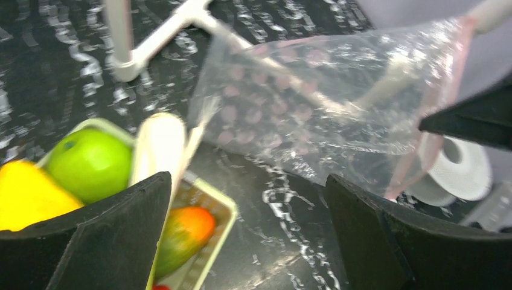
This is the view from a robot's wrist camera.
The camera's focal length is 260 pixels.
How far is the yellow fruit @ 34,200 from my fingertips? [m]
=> My estimate: 0.193 m.
